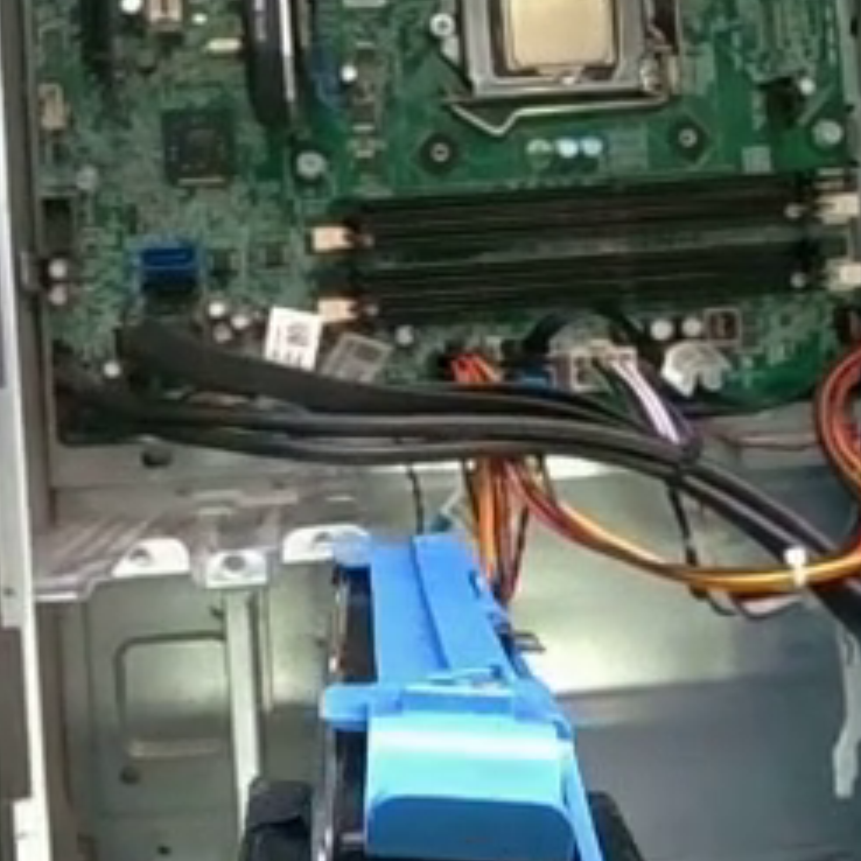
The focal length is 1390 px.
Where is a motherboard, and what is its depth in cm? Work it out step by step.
Location: (435, 29)
Edge pixels: (29, 19), (838, 19)
Span in pixels = 838 - 29 = 809 px
True span ≈ 24.5 cm
Distance from the camera = focal length · true span / span in pixels = 1390 · 24.5 / 809 = 42.1 cm
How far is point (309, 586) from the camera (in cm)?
42.3
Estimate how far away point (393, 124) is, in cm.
41.5
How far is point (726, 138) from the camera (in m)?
0.419
